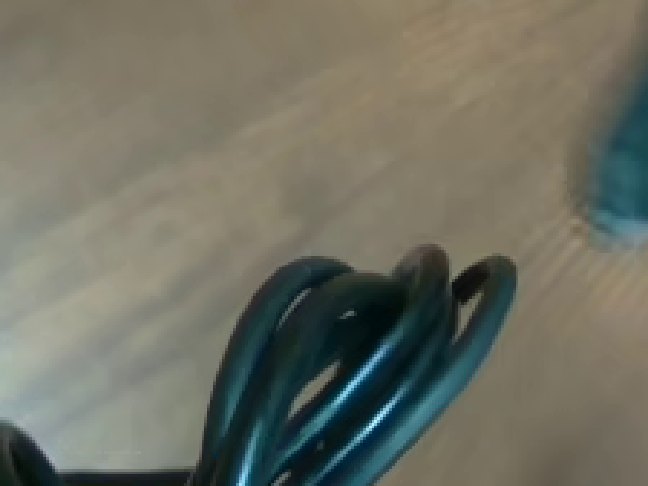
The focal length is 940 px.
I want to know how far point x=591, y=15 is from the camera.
76.7 cm
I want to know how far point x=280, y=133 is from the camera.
56.6 cm
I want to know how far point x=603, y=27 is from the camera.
76.5 cm
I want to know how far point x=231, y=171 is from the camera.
53.8 cm
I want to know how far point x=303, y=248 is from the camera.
53.9 cm
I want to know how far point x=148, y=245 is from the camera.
49.3 cm
